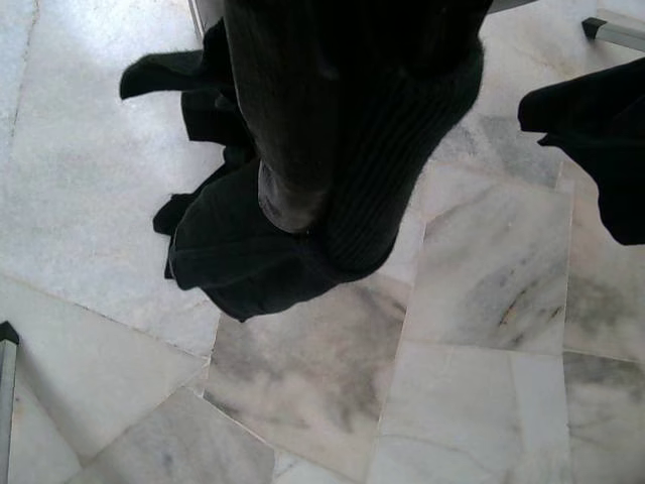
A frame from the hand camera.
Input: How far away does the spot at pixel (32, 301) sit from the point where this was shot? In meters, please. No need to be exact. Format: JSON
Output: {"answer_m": 0.56}
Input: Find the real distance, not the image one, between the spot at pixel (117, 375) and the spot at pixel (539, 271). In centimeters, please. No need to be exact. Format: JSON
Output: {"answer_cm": 74}
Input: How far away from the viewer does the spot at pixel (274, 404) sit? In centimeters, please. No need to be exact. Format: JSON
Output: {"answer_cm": 66}
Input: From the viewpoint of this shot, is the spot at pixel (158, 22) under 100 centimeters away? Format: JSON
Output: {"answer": true}
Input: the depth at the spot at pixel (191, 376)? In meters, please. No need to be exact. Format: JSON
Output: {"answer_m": 0.62}
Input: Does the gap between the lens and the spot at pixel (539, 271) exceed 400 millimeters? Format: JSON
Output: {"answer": true}
